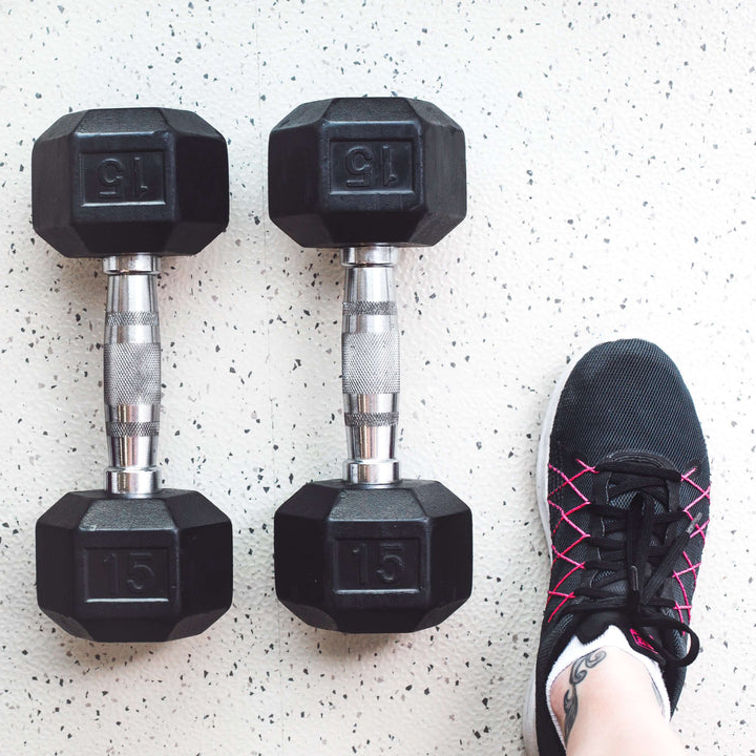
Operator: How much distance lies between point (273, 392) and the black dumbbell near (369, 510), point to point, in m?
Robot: 0.103 m
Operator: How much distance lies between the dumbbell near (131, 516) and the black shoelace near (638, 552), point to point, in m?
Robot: 0.282 m
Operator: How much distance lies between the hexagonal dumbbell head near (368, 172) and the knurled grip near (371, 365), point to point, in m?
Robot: 0.098 m
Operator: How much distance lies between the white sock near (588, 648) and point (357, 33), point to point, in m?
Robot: 0.364 m
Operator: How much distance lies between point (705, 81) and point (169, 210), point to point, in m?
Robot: 0.321 m
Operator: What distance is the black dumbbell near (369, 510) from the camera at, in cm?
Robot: 59.1 cm
